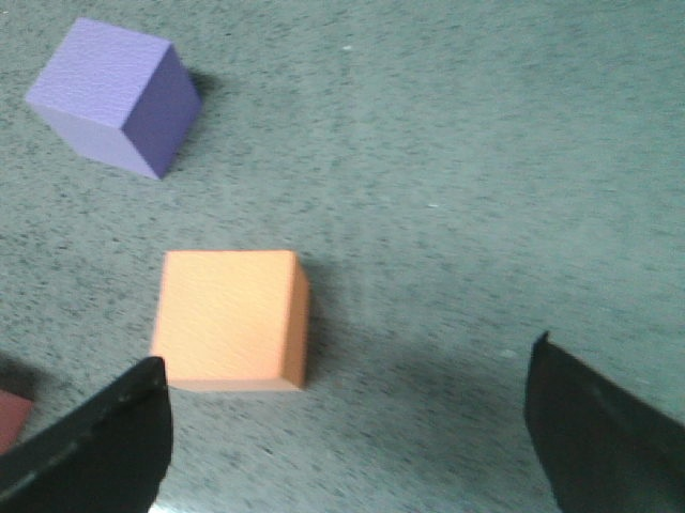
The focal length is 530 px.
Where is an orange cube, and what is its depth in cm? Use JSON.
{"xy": [230, 316], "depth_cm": 23.6}
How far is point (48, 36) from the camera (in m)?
0.379
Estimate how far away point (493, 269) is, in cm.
30.1
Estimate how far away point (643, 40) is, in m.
0.353
